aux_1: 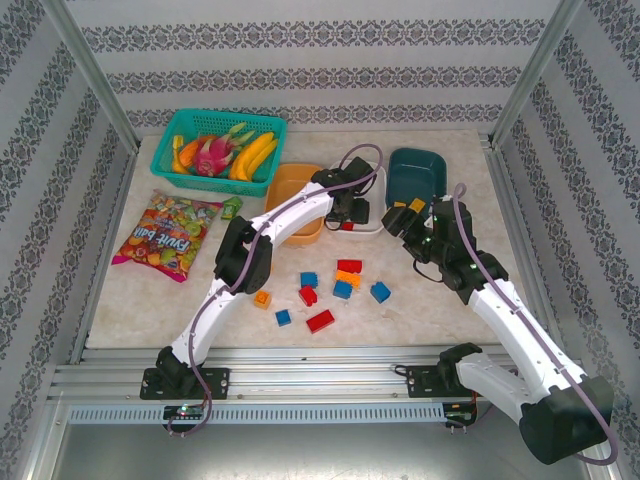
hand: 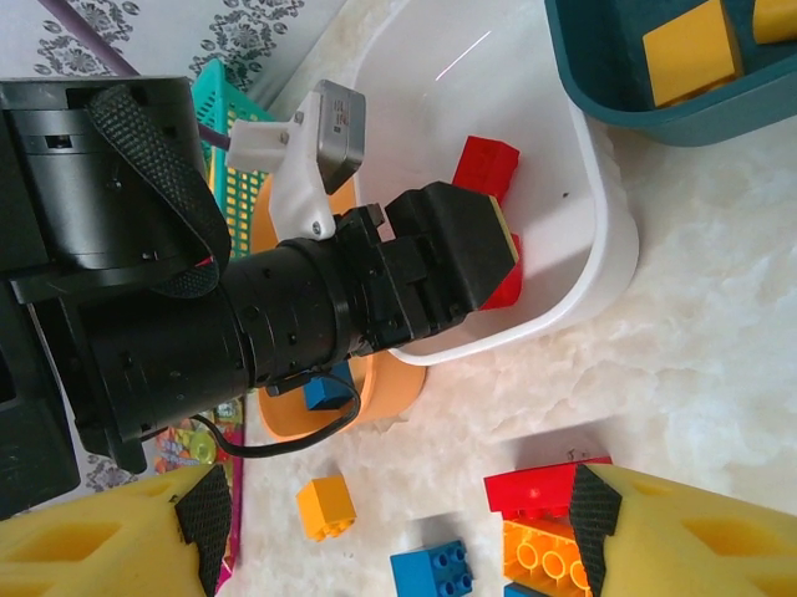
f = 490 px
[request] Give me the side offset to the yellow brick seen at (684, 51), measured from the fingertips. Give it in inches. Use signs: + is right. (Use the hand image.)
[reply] 5.0
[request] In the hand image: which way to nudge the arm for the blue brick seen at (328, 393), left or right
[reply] left
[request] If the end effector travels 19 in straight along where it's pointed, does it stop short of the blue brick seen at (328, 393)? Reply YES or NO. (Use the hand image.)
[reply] NO
